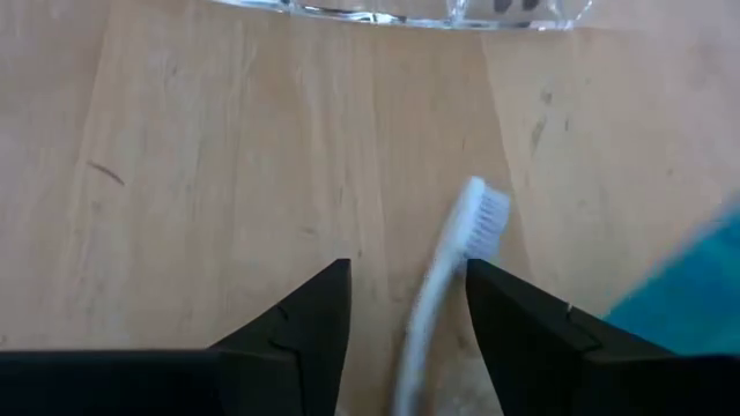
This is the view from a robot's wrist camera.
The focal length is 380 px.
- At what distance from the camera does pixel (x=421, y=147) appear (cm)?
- 12.5 cm
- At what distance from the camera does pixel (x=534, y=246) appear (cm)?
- 11.9 cm
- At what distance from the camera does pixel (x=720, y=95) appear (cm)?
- 15.7 cm
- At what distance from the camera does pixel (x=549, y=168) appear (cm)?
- 13.1 cm
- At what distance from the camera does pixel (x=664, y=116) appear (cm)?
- 14.8 cm
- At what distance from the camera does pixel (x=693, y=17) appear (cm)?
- 17.2 cm
